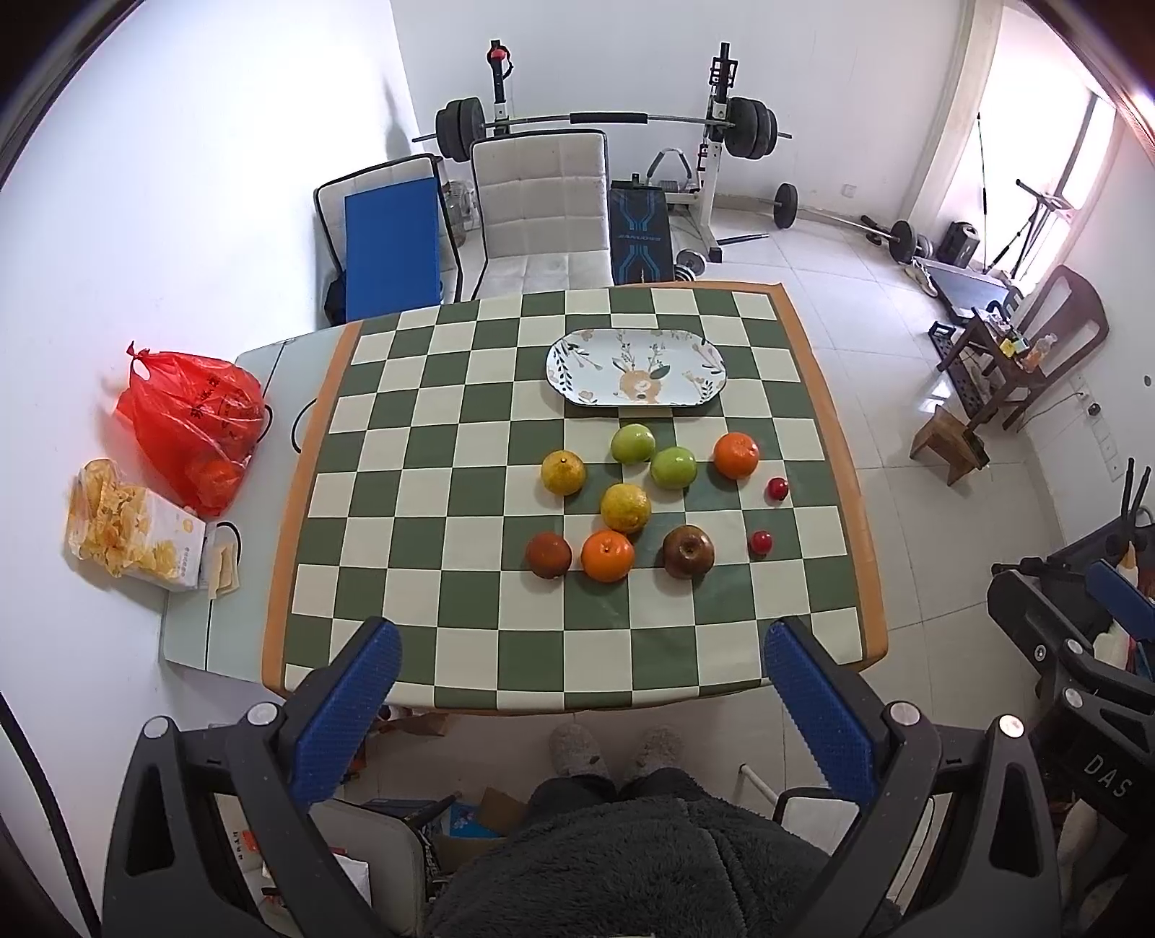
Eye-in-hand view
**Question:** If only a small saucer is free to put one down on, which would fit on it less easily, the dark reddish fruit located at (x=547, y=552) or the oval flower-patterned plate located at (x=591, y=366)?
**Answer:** the oval flower-patterned plate

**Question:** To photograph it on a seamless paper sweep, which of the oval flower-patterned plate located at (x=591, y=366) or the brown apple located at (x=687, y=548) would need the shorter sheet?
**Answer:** the brown apple

